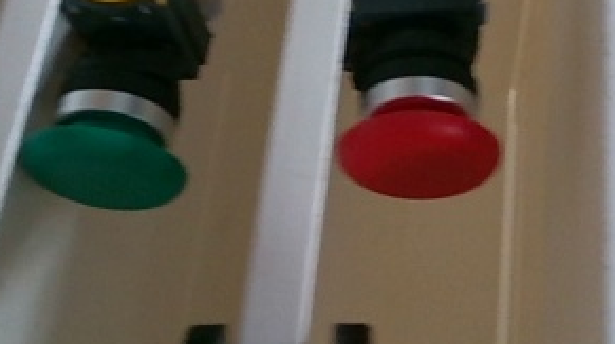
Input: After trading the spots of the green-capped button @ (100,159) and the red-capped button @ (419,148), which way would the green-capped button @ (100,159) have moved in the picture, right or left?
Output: right
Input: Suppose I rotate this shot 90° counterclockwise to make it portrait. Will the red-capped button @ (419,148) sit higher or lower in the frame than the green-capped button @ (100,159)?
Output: higher
